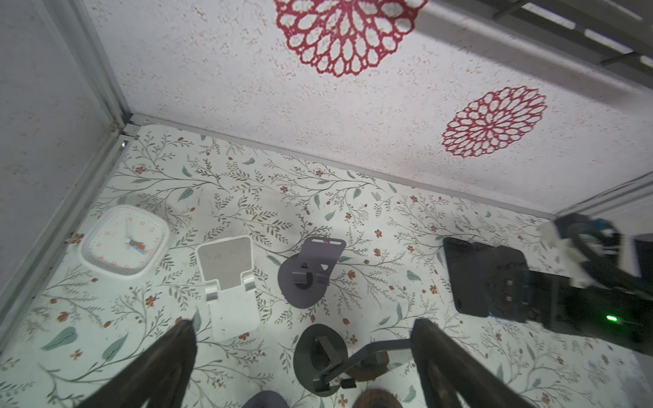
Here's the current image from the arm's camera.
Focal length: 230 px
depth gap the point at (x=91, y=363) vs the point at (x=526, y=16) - 0.04 m
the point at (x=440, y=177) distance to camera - 0.59 m
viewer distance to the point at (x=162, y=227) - 0.33 m
